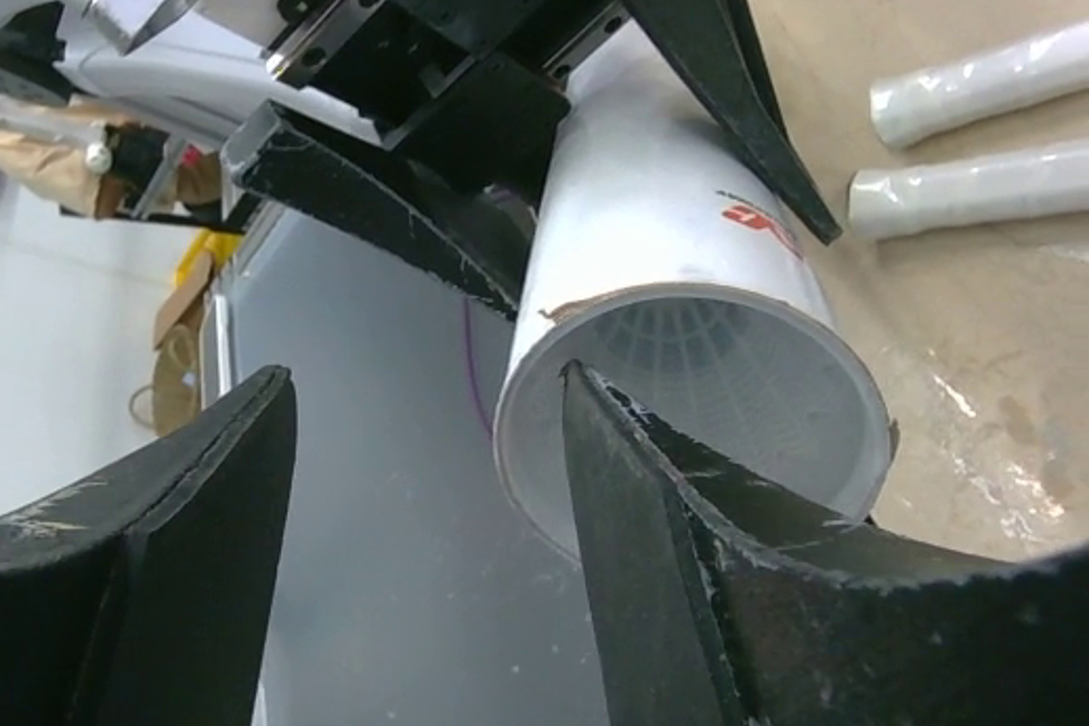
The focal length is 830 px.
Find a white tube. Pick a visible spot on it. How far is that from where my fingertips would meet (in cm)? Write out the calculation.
Where the fingertips would meet: at (426, 381), depth: about 14.9 cm
White tube: at (928, 101), depth: about 33.3 cm
Ahead = object depth - fingertip depth = 33.3 - 14.9 = 18.4 cm
Right of the fingertips: about 20.3 cm
Down from the fingertips: about -9.1 cm
Total distance = sqrt(ahead^2 + right^2 + down^2) = sqrt(18.4^2 + 20.3^2 + (-9.1)^2) = 28.9 cm
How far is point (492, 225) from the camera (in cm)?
24.4
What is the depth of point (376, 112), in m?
0.23
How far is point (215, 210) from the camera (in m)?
1.60
